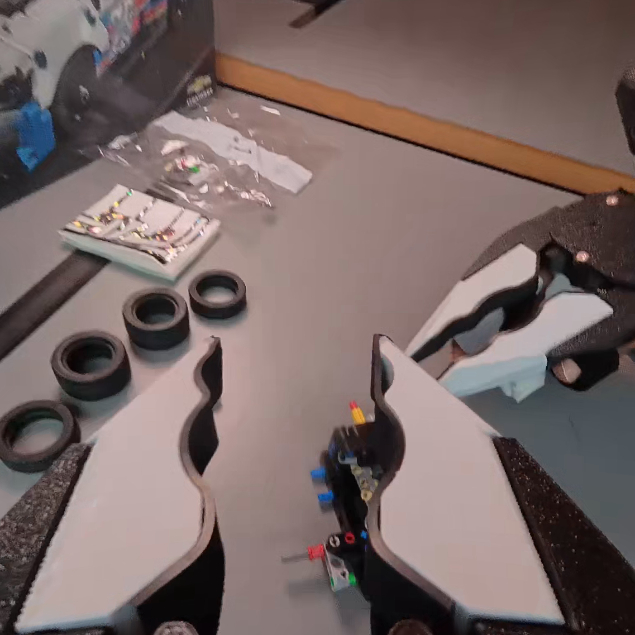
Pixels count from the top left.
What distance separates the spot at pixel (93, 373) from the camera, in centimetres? 26.5 centimetres
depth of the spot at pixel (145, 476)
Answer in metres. 0.080 metres
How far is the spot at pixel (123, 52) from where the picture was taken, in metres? 0.450 metres
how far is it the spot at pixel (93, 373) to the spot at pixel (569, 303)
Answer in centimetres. 27.1 centimetres
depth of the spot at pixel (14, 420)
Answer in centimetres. 24.8 centimetres
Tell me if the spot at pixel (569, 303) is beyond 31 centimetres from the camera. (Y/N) N
